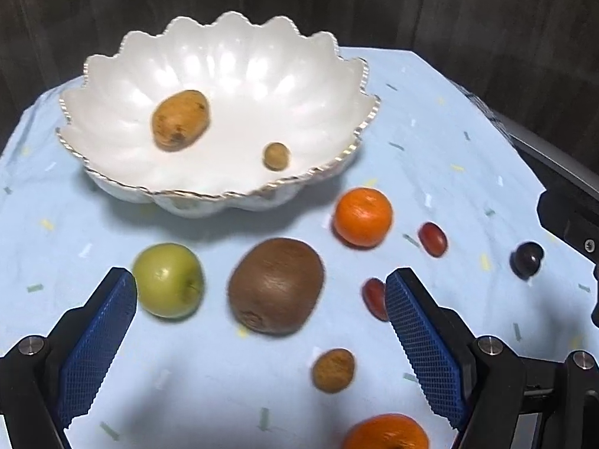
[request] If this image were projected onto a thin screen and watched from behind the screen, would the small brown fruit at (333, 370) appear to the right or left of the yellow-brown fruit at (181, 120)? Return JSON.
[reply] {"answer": "left"}
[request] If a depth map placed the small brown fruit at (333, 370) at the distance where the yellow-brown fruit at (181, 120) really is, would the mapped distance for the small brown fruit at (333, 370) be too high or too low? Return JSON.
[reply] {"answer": "too high"}
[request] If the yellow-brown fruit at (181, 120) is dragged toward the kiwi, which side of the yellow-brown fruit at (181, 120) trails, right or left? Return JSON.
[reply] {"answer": "left"}
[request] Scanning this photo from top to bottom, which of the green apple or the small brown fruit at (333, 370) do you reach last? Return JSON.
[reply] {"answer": "the small brown fruit"}
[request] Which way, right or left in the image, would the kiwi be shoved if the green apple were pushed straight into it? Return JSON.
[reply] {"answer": "right"}
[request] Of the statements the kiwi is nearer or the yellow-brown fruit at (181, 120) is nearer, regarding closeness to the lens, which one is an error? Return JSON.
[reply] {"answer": "the yellow-brown fruit is nearer"}
